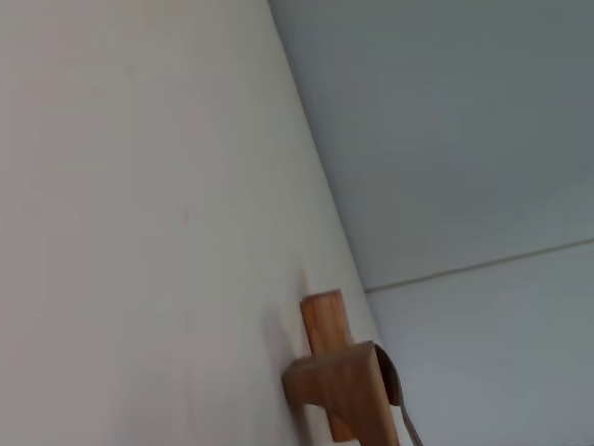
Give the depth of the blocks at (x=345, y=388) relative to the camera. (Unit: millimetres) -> Relative to the camera, the blocks at (x=345, y=388) sits at a depth of 193 millimetres.
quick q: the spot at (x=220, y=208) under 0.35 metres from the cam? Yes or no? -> Yes.
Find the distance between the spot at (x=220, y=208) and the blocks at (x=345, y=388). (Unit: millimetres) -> The real-world distance between the spot at (x=220, y=208) and the blocks at (x=345, y=388) is approximately 68 millimetres.
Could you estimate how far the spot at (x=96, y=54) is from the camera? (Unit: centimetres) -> From the viewpoint of this photo, the spot at (x=96, y=54) is 12.4 centimetres away.
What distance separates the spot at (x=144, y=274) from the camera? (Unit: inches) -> The spot at (x=144, y=274) appears at a camera distance of 4.7 inches.
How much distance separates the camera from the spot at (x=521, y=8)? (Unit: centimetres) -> From where the picture was taken, the spot at (x=521, y=8) is about 47.2 centimetres away.
